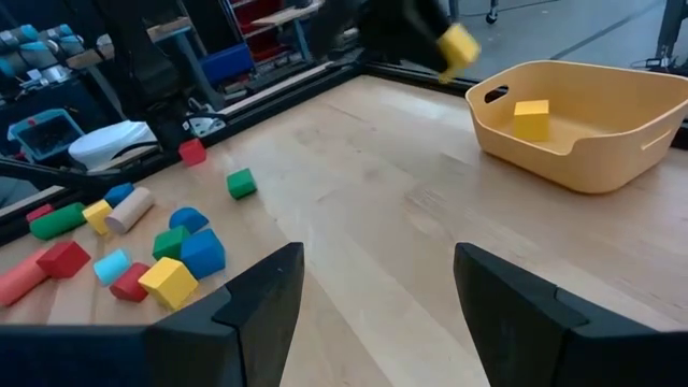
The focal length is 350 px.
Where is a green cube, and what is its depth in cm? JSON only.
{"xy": [240, 181], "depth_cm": 41.8}
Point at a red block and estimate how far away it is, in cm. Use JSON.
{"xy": [66, 258], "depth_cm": 38.4}
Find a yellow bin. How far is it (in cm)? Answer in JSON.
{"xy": [617, 106], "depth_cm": 30.0}
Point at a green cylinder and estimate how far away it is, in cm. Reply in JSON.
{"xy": [66, 219], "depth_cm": 47.0}
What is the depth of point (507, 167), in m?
0.33
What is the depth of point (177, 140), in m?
0.58
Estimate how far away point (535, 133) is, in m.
0.34
